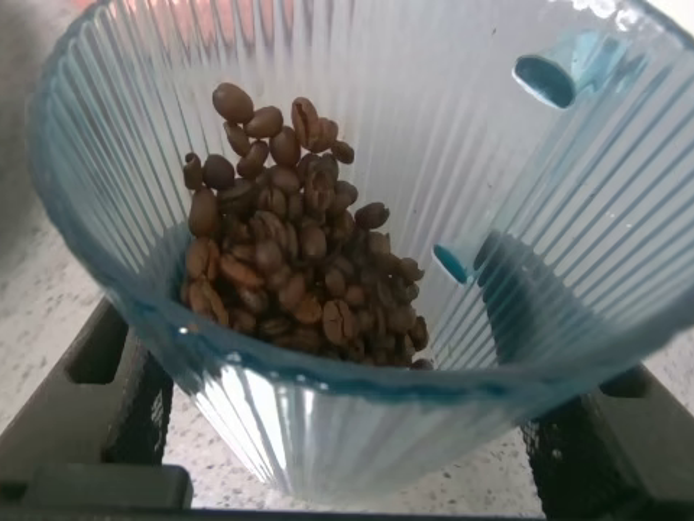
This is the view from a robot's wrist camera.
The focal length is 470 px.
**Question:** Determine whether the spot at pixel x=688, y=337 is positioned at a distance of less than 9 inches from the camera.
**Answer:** No

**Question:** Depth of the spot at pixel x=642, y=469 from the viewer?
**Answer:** About 7.4 centimeters

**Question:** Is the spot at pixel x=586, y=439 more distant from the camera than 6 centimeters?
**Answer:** Yes

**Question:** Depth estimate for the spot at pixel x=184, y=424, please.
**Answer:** About 23.0 centimeters

